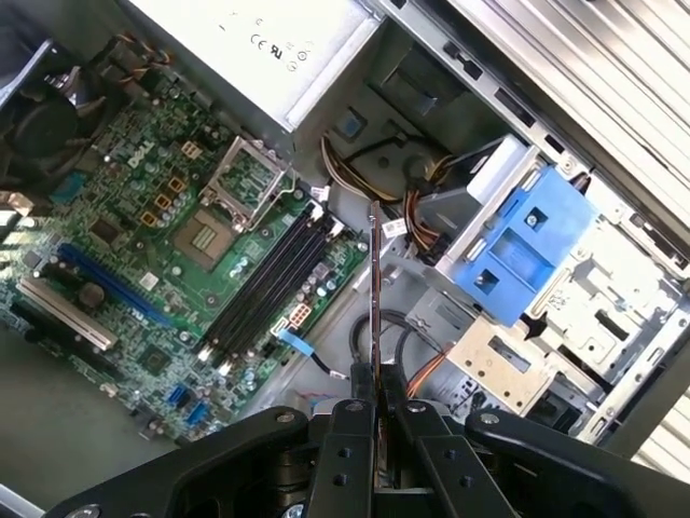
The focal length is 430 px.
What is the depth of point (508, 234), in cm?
23.5
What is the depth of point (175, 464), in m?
0.089
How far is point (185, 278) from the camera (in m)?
0.366
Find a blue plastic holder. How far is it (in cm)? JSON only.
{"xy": [542, 221], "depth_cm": 23.4}
